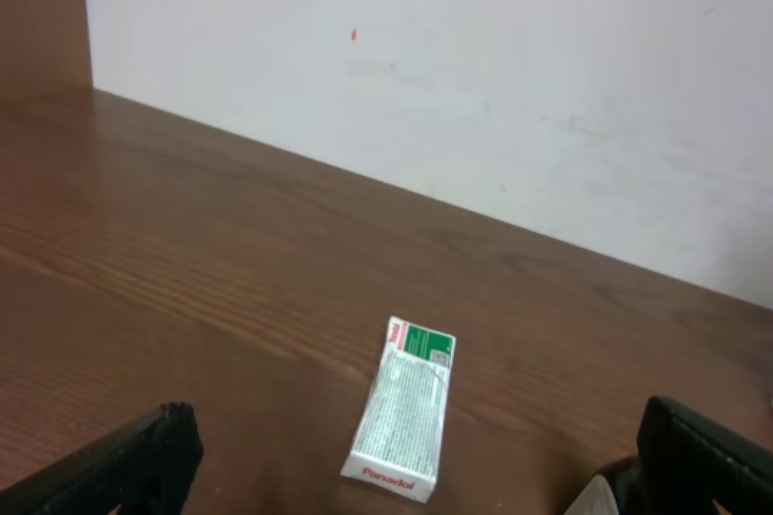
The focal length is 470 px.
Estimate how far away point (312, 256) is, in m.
0.439
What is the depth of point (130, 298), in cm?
33.4
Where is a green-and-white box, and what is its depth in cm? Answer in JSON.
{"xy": [394, 458], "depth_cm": 25.1}
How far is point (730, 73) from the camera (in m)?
0.486
